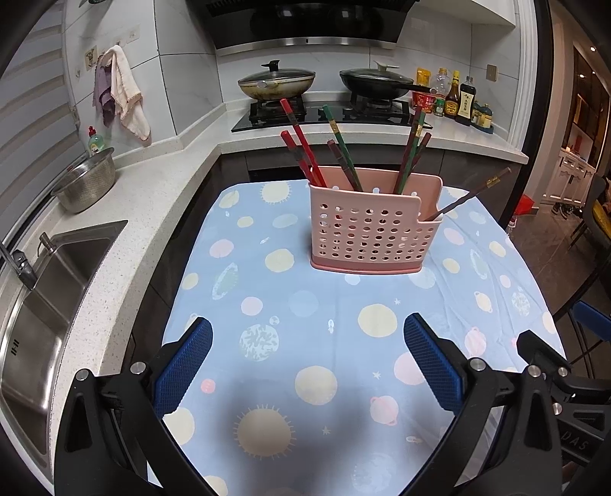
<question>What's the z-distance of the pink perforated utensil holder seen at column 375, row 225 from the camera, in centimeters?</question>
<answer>Roughly 29.2 cm.</answer>
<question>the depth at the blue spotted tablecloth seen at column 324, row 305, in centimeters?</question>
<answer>That's 32.2 cm.</answer>
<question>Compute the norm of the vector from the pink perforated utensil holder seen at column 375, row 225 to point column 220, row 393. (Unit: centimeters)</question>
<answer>About 28.8 cm apart.</answer>
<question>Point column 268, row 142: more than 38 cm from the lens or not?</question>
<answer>yes</answer>
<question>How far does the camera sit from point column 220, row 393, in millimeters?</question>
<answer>The depth is 230 mm.</answer>
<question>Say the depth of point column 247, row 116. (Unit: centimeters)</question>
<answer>87.9 cm, roughly.</answer>
